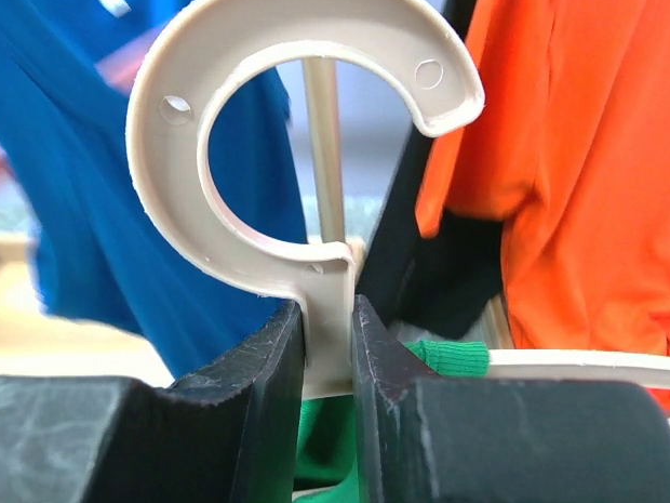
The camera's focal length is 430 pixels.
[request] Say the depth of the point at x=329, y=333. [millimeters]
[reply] ~131 mm
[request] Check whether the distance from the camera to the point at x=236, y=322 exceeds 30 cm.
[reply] yes
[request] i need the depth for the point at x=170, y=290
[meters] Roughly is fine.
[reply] ~0.29 m
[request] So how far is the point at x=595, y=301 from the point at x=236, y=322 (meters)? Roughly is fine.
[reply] ~0.38 m
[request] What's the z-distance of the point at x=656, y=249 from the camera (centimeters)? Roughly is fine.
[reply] ~44 cm
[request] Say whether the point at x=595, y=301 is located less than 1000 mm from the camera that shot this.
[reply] yes
